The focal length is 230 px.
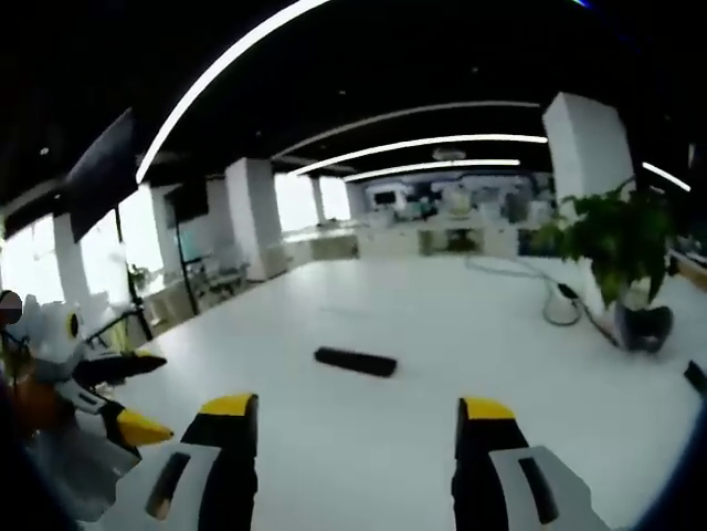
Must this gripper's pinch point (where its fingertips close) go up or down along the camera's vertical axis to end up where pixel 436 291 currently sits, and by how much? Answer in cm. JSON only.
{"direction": "up", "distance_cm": 3.6}

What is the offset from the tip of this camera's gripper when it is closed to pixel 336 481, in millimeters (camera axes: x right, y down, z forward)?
(-31, 147, 50)

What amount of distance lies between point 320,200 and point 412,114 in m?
2.712

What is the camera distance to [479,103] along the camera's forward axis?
237.8 cm

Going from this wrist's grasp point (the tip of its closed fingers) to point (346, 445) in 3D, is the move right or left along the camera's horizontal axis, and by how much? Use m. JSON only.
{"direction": "left", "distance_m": 0.022}

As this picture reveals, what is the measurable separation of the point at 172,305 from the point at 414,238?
2908 mm

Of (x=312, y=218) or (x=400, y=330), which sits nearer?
(x=400, y=330)

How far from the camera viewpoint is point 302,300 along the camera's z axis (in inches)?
29.06

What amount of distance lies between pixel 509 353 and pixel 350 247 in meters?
3.391

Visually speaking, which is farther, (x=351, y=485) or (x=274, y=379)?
(x=274, y=379)

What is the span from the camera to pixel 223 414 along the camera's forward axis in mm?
76

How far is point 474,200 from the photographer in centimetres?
374.5

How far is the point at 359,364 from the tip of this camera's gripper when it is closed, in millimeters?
252

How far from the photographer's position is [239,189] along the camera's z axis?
3.472 metres

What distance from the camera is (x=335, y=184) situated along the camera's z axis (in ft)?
16.190

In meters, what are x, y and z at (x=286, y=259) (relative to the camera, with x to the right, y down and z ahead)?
(-1.139, -0.422, 3.747)

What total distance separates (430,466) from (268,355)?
36.3 centimetres

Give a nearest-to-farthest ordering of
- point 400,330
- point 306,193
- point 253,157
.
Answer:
1. point 400,330
2. point 253,157
3. point 306,193

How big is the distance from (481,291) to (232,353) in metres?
0.657

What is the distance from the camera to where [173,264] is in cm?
273.7

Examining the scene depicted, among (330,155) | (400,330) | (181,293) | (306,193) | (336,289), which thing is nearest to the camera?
(400,330)

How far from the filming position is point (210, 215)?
3455mm

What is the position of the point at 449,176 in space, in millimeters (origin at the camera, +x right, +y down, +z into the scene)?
(1978, -2294, 4285)

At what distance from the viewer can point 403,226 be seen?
2973 mm

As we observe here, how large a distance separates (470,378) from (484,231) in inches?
98.85

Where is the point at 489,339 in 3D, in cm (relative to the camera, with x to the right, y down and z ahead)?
(25.2, 10.1, 37.9)
